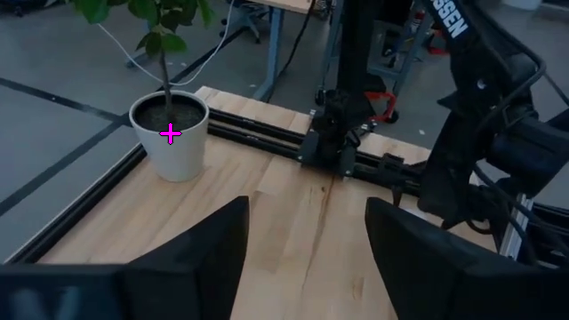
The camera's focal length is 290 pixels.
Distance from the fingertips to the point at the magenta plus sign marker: 41.1 centimeters.
